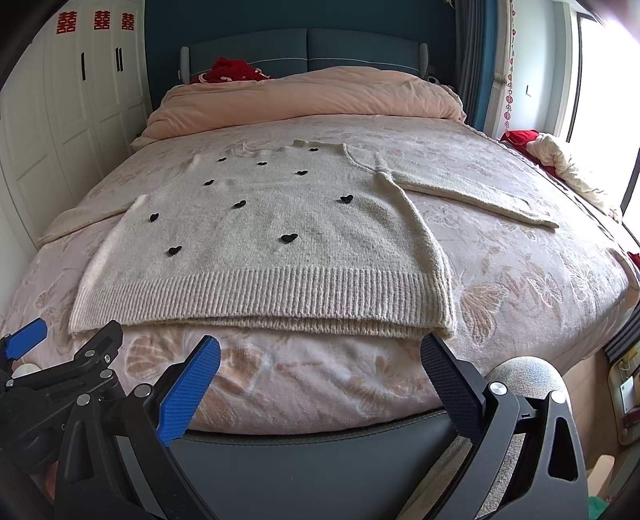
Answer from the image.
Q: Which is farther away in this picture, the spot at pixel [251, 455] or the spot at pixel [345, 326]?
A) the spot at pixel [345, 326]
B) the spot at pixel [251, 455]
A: A
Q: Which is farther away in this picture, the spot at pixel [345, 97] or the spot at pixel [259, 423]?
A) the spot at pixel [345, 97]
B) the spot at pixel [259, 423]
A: A
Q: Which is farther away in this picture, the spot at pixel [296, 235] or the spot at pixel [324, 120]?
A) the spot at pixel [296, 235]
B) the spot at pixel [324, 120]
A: B
